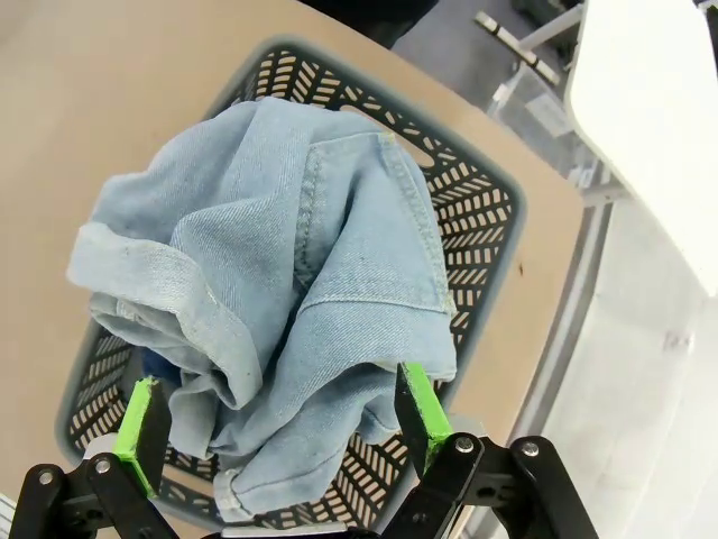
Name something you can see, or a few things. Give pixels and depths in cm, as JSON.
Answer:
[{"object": "pale denim", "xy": [282, 258], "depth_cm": 16.7}]

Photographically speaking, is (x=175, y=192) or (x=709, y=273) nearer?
(x=175, y=192)

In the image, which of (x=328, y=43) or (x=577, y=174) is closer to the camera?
(x=328, y=43)

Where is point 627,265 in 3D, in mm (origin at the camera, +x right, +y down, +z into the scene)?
(1124, -51, 1444)

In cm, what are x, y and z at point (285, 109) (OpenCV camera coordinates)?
(-3.5, -8.1, 18.4)

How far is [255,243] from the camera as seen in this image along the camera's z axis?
0.520ft

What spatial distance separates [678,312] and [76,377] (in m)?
1.594

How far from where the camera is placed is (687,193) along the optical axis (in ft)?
1.990

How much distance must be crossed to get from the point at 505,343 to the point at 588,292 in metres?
1.424

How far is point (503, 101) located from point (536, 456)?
5.047 feet

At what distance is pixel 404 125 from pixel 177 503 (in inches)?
11.48

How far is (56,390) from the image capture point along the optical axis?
28.1 cm

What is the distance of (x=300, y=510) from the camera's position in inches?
11.06

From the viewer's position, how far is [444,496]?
0.078 metres

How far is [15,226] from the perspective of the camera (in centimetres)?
27.2

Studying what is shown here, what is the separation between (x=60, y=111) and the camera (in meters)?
0.285

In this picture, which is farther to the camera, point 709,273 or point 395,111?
point 709,273

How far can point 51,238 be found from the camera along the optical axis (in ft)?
0.933
